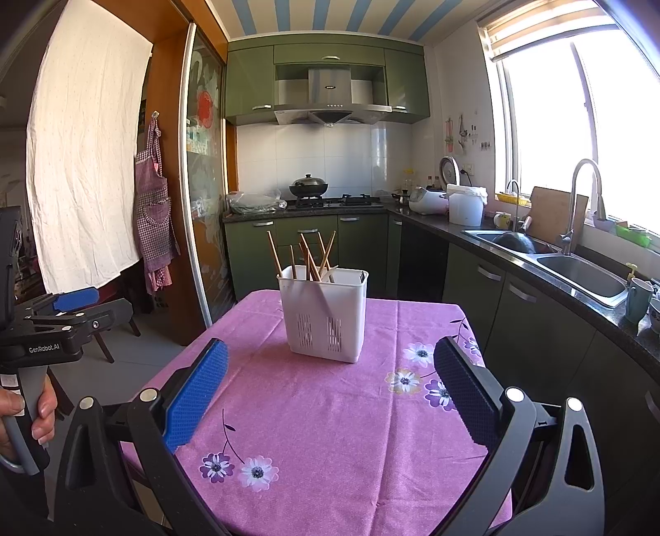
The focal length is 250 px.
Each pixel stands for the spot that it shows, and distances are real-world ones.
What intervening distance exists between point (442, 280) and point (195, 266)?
1.331 m

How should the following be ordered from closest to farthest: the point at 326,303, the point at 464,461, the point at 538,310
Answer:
the point at 464,461 → the point at 326,303 → the point at 538,310

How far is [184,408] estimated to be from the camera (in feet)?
0.240

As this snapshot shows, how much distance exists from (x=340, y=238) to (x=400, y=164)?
1.087 m

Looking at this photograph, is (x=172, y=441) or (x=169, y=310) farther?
(x=169, y=310)

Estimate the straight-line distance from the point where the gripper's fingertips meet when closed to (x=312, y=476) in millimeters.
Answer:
231

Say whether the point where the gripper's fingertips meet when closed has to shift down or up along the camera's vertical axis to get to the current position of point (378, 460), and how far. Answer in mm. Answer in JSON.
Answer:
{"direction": "down", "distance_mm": 197}

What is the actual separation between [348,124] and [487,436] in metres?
2.533

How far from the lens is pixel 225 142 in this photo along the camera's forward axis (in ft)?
5.888

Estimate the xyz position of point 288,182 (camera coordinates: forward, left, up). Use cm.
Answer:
(225.5, 36.9, 83.2)

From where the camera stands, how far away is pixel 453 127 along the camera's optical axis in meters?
1.597

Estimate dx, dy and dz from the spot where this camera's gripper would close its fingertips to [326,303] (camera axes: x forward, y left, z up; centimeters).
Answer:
(26.6, 0.4, -1.2)

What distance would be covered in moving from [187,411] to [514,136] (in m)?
1.911

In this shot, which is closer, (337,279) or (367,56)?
(337,279)

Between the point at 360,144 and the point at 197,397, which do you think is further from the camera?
the point at 360,144

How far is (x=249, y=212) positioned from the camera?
73.70 inches

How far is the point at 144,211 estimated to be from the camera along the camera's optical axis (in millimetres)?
1096

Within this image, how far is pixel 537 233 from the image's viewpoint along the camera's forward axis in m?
0.937

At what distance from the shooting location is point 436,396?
33.8 cm

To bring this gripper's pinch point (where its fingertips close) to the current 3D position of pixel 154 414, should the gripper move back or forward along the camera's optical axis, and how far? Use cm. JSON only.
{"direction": "back", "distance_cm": 7.0}

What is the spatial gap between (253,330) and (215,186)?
1551 millimetres

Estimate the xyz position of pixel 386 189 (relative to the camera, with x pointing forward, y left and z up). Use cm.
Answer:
(236.5, -57.9, 80.8)

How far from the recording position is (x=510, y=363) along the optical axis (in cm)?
65.6

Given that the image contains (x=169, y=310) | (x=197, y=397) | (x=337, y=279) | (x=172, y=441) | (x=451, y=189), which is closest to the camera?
(x=172, y=441)

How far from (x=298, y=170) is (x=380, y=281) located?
49.52 inches

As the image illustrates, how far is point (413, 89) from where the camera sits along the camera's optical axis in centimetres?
169.0

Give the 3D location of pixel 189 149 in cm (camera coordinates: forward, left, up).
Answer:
(121.7, 81.5, 72.5)
